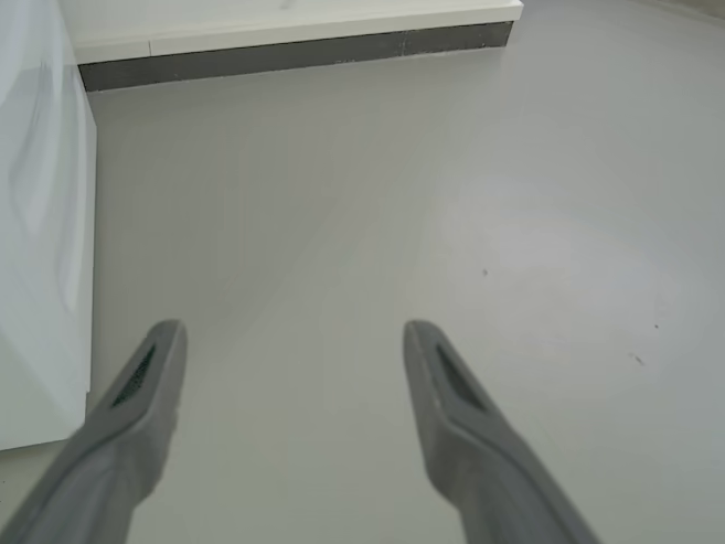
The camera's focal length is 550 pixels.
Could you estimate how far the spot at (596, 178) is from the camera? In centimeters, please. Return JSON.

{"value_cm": 77.9}

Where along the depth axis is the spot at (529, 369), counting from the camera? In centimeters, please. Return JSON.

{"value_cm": 56.7}

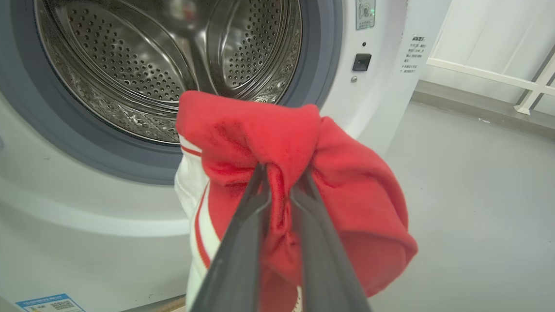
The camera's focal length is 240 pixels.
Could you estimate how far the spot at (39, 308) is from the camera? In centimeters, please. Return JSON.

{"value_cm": 37.2}

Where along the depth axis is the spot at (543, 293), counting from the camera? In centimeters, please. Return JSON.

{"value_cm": 54.4}

